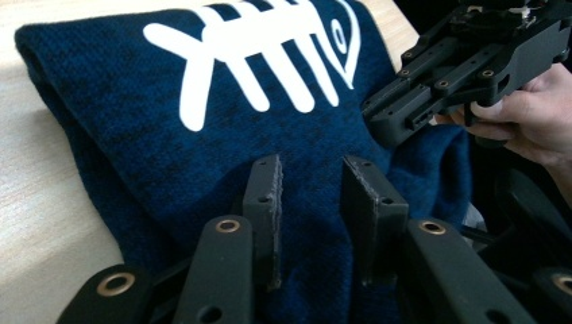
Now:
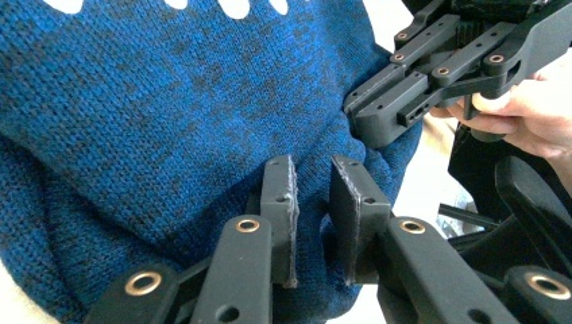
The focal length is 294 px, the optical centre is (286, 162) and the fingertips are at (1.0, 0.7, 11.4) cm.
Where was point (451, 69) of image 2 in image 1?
[450, 82]
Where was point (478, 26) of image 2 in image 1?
[473, 46]
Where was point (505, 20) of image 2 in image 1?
[495, 42]
